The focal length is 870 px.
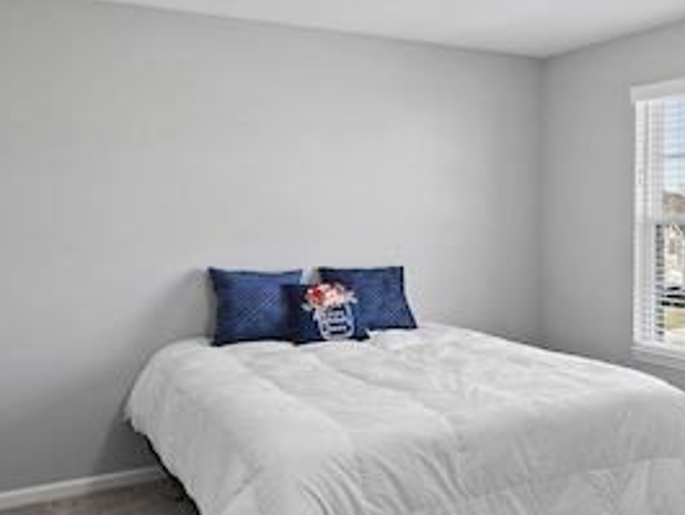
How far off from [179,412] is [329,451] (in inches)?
43.9

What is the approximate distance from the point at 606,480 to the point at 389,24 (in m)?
2.70

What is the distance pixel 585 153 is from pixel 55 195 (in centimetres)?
280

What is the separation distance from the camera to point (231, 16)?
451 centimetres

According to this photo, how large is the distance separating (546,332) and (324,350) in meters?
1.82

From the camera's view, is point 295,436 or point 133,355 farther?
point 133,355

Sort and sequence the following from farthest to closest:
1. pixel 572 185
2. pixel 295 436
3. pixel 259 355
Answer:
pixel 572 185
pixel 259 355
pixel 295 436

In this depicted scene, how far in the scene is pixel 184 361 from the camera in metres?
3.83

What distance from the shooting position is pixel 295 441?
2.54 metres

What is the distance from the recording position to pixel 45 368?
4.18 metres

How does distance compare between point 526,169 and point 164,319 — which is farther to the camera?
point 526,169

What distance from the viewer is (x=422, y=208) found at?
4.99 metres

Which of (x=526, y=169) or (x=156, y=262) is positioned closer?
(x=156, y=262)

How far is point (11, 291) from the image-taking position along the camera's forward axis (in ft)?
13.6

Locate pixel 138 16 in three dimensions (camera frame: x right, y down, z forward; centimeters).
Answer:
(-92, -110, 435)

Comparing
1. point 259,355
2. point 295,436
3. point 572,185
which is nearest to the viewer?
point 295,436

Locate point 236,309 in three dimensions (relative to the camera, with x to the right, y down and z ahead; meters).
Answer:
(-0.49, 0.26, 4.29)

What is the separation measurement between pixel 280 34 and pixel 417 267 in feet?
4.71

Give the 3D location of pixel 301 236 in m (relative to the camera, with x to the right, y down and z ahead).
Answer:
(-0.20, -0.10, 4.69)

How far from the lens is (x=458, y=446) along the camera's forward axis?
8.66 feet

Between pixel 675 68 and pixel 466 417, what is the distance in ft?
8.12

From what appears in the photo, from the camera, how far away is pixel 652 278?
14.8 ft

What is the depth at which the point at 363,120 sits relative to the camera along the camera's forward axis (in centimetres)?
484
